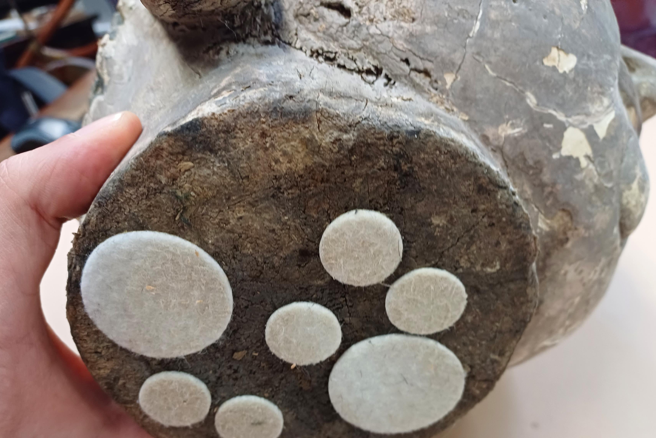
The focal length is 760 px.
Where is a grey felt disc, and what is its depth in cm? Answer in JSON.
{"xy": [156, 294], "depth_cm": 21.7}
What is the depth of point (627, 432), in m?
0.319
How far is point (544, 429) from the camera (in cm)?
32.4
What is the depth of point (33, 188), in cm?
23.6
